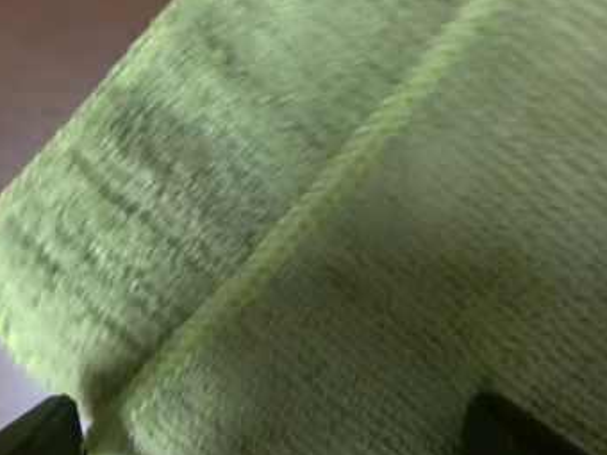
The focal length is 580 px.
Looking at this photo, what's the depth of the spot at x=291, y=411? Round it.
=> about 10 centimeters
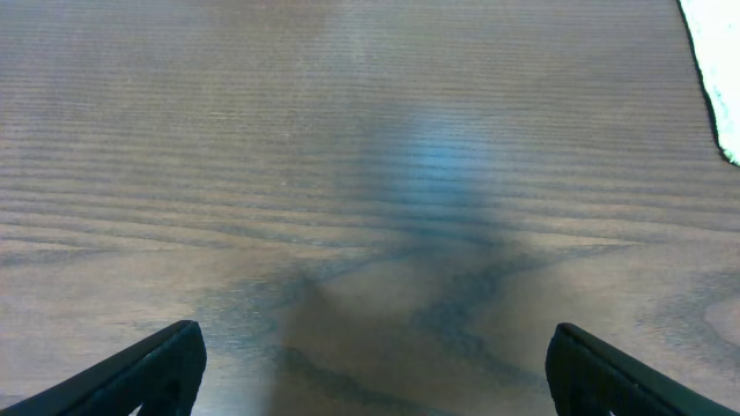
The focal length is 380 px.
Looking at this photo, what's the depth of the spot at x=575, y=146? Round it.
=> about 21 centimeters
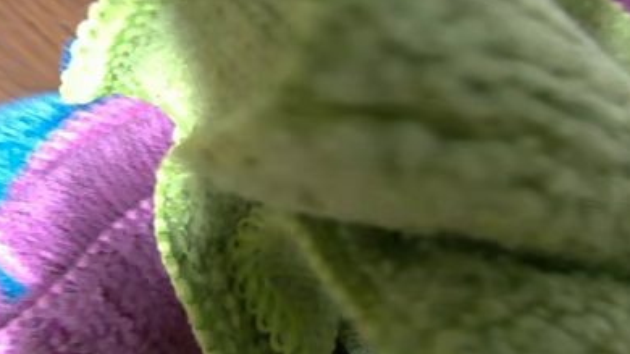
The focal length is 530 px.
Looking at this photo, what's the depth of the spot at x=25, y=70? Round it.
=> about 16 centimeters
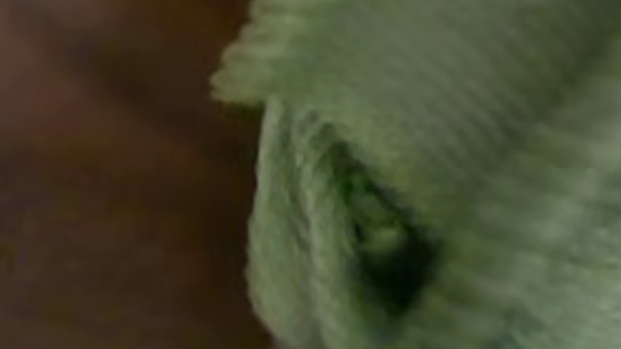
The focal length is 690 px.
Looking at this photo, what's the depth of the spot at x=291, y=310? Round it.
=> about 9 centimeters
